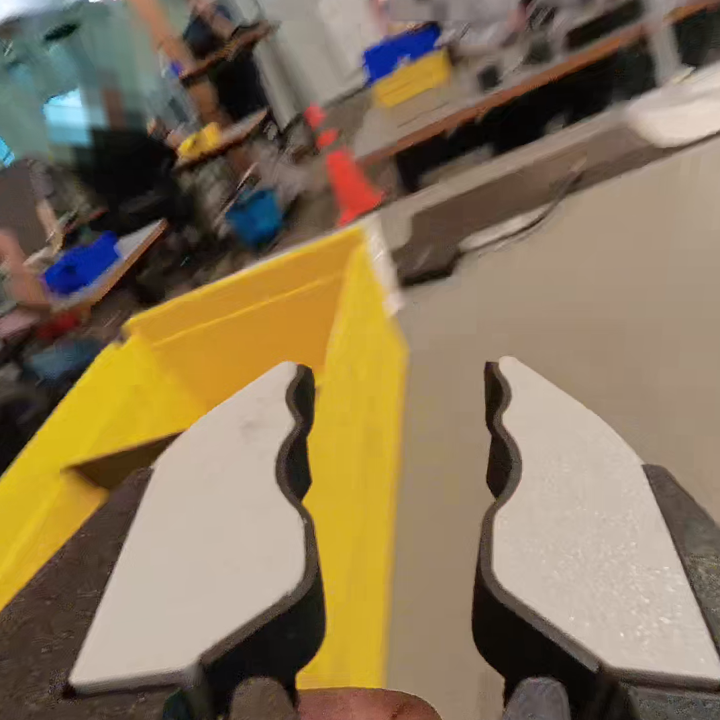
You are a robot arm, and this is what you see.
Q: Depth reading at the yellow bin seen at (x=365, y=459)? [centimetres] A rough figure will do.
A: 27 cm
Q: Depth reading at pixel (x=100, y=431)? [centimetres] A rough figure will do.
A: 38 cm
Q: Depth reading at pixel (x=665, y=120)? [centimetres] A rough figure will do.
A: 54 cm
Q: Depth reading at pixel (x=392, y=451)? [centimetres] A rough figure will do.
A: 33 cm
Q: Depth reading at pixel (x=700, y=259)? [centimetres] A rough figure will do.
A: 35 cm
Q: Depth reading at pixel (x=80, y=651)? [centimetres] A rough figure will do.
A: 6 cm
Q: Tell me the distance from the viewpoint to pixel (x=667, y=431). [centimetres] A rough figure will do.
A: 26 cm
